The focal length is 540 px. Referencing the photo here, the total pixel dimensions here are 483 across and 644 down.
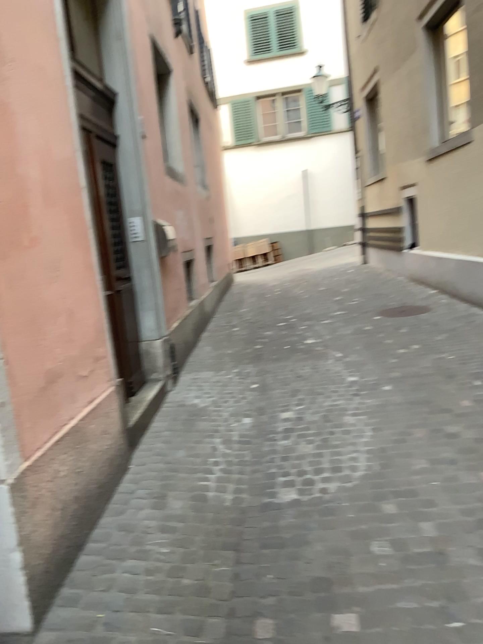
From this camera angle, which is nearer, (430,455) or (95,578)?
(95,578)

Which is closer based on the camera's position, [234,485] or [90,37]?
[234,485]

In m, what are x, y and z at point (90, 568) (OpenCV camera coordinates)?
(-0.65, 1.07, 2.33)

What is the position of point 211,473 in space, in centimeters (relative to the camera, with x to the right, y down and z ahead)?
(-18, 89, 316)

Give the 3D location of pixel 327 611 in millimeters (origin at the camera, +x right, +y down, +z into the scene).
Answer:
(319, 1099, 2035)

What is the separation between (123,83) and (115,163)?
2.06 feet

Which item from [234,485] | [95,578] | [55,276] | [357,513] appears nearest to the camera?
[95,578]

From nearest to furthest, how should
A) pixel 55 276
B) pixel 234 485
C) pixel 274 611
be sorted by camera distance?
pixel 274 611 < pixel 55 276 < pixel 234 485

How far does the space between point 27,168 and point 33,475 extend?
125 cm

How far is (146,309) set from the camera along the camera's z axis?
4.41 metres

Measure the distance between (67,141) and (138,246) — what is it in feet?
5.16

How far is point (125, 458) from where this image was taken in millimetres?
3266

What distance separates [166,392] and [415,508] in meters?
2.41

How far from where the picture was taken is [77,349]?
2.63 meters

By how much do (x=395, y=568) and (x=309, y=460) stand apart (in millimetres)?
1056

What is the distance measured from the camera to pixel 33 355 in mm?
2168

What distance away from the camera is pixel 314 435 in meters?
3.58

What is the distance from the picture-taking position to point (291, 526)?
102 inches

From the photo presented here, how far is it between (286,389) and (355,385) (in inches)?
22.1

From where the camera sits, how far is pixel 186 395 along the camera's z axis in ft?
14.7

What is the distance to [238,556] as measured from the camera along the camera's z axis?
2406mm

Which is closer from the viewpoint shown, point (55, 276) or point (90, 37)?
point (55, 276)

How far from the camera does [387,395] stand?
412cm
